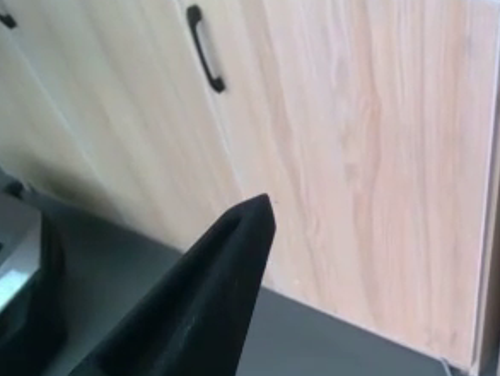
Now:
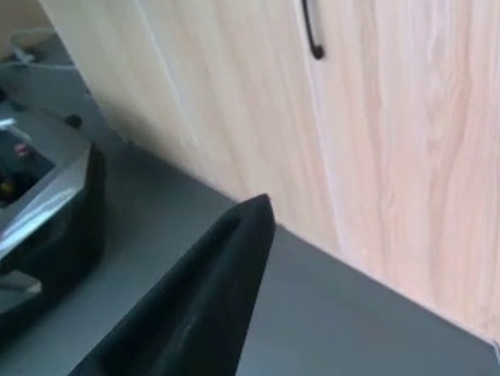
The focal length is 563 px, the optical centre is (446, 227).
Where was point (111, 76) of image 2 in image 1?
[0, 122]
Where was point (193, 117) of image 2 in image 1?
[96, 159]
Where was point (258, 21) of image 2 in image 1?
[149, 56]
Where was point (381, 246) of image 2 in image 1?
[313, 275]
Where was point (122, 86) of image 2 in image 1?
[13, 132]
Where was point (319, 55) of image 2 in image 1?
[220, 87]
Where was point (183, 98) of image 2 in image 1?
[82, 140]
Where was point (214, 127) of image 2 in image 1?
[120, 168]
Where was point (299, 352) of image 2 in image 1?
out of view
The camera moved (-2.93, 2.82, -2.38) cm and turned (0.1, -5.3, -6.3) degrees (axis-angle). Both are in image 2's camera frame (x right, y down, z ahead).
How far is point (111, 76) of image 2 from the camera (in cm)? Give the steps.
Same point in image 1: (0, 122)
Lens distortion: too large to triangulate
Depth by eye ≈ 112.6 cm
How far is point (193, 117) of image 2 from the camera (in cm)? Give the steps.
Same point in image 1: (96, 159)
Lens distortion: too large to triangulate
Depth by eye ≈ 104.4 cm
